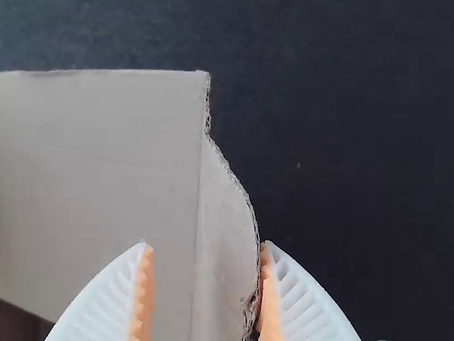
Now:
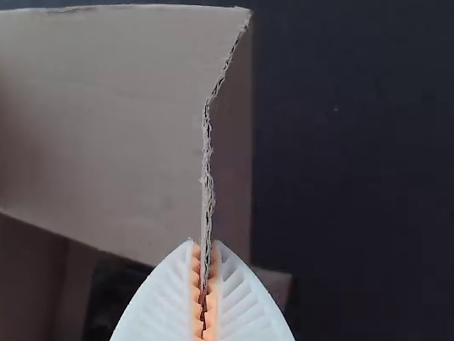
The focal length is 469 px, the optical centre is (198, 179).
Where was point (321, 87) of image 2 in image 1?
[284, 142]
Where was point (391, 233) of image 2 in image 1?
[360, 292]
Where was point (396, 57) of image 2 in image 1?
[365, 104]
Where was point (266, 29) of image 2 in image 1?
[227, 81]
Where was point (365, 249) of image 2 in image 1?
hidden
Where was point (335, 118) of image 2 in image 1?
[299, 175]
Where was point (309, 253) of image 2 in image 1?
hidden
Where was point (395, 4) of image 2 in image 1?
[365, 45]
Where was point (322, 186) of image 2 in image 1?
[286, 246]
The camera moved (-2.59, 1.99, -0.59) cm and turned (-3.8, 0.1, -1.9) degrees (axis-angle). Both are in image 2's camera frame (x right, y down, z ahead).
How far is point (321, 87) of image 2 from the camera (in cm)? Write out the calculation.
In image 1: (284, 142)
Lens distortion: too large to triangulate
Depth ≈ 29.2 cm
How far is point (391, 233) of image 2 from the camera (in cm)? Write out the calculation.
In image 1: (360, 292)
Lens distortion: too large to triangulate
Depth ≈ 26.5 cm
